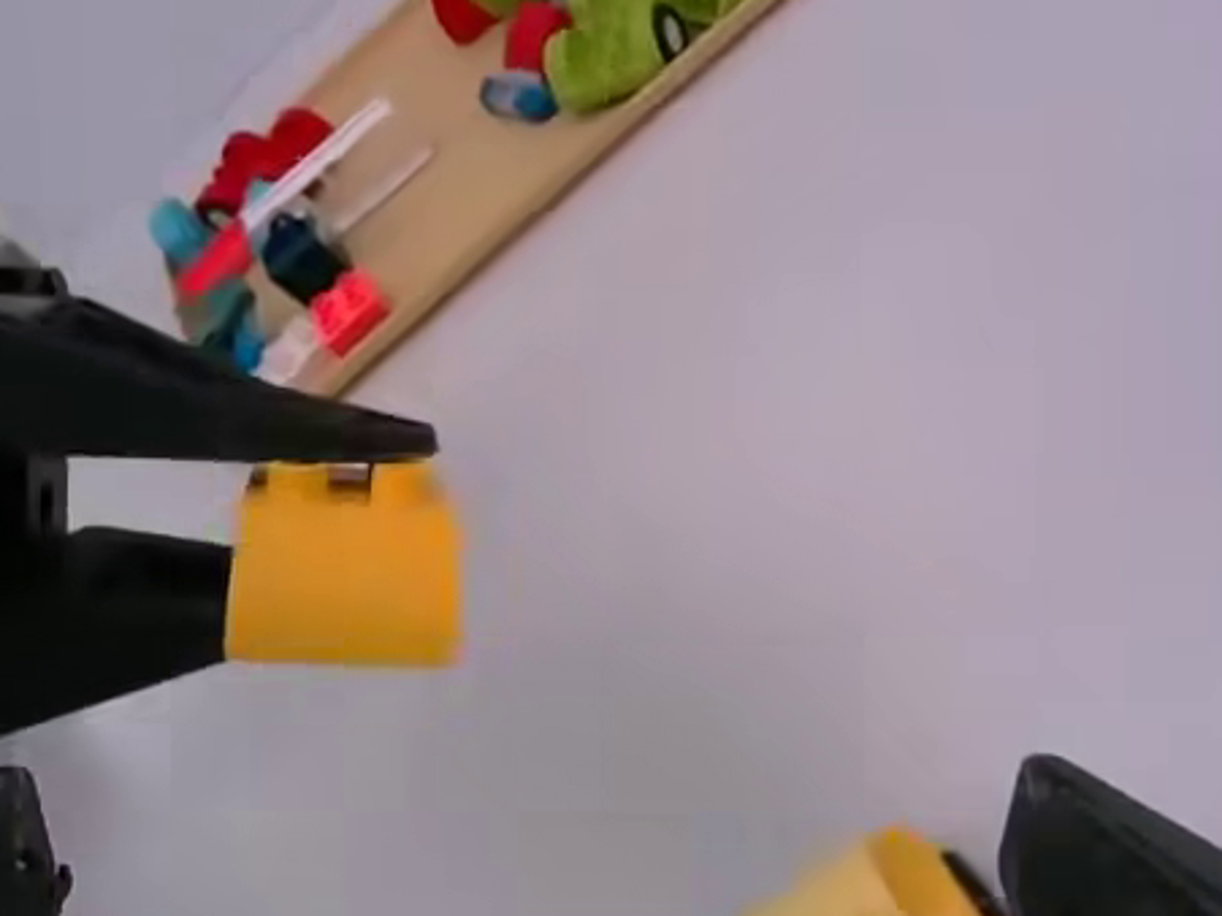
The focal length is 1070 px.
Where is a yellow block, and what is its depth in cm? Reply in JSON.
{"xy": [345, 556], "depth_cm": 14.7}
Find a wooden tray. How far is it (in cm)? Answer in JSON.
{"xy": [497, 174], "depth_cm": 51.2}
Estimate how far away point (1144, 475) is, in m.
0.27
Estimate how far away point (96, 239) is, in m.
0.78
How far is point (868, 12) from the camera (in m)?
0.43
